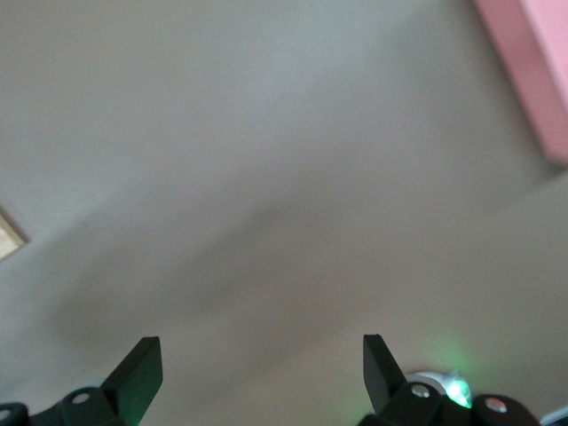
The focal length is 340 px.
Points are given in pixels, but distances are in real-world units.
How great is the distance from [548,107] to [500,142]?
71mm

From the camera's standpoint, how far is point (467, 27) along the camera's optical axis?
0.48 m

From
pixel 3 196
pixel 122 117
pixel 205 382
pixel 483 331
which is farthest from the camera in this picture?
pixel 205 382

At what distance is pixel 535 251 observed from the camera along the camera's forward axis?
0.57 metres

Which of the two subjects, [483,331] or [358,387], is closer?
[483,331]

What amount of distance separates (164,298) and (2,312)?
298 millimetres

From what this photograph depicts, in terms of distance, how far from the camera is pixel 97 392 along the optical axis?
10.3 cm

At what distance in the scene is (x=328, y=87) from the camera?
19.75 inches

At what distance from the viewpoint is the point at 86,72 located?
499 mm

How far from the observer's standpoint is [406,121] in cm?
51.5

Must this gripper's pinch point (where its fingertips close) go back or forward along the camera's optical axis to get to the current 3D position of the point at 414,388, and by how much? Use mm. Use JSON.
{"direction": "back", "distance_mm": 59}

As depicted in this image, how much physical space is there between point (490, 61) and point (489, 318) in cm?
43.1

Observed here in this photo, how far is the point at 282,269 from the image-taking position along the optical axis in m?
0.59

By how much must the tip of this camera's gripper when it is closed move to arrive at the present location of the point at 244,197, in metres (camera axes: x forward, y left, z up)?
(0.389, 0.056, 0.087)

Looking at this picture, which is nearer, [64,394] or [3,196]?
[3,196]

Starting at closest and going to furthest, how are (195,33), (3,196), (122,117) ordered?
(195,33) → (122,117) → (3,196)

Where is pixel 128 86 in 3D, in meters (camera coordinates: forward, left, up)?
(0.504, 0.234, 0.189)

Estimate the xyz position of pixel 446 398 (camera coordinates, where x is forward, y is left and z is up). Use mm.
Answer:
(108, -51, -59)

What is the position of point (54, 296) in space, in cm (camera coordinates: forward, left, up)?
(60.6, 41.3, -14.7)

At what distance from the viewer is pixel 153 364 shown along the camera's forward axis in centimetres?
14.4

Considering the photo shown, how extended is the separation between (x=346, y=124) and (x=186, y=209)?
0.940 ft

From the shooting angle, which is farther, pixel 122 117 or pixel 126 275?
pixel 126 275

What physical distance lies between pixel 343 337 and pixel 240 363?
20.0cm

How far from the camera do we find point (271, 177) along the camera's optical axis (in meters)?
0.54

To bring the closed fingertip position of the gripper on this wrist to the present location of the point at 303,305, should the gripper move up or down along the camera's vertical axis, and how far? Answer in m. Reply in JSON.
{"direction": "down", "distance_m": 0.102}

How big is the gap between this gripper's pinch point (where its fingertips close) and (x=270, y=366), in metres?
0.54

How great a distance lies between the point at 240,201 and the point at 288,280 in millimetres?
163
